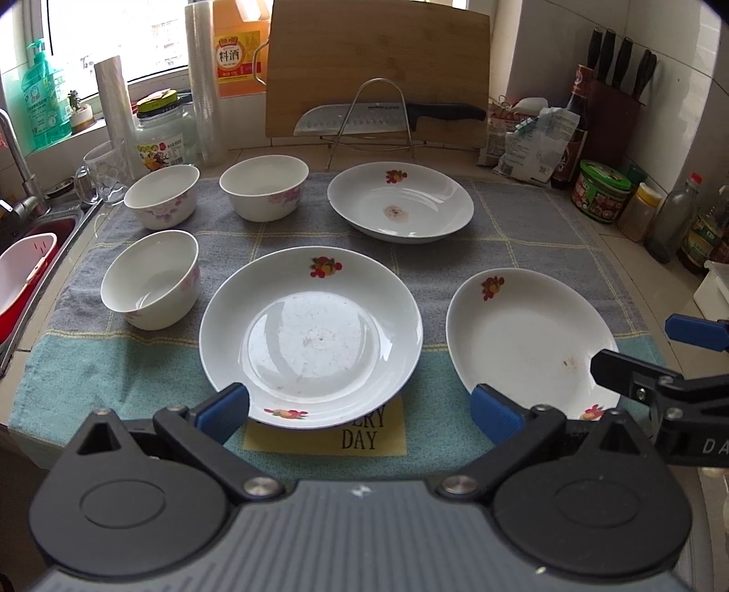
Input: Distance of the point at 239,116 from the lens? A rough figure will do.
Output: 0.52 m
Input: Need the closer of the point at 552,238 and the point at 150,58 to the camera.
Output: the point at 552,238
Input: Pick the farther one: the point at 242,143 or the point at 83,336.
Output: the point at 242,143
